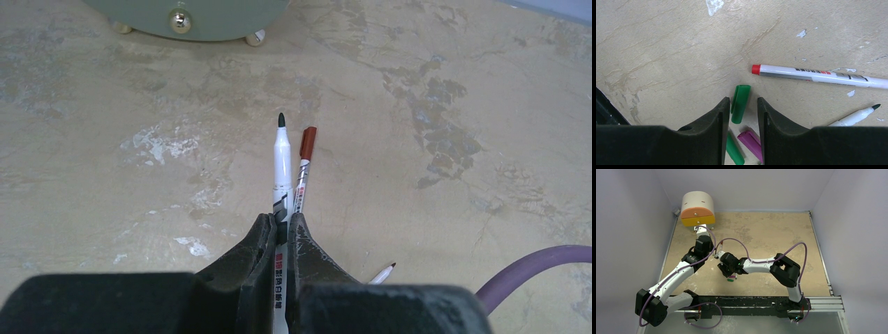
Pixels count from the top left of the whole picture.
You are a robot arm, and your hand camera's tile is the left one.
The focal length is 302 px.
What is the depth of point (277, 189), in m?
0.142
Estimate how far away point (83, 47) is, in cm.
33.7
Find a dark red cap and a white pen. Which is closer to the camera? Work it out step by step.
Dark red cap: pixel (308, 141), depth ≈ 35.0 cm
White pen: pixel (281, 149), depth ≈ 14.3 cm
Depths: 14.3 < 35.0
Closer to the camera: white pen
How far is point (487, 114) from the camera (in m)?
0.416
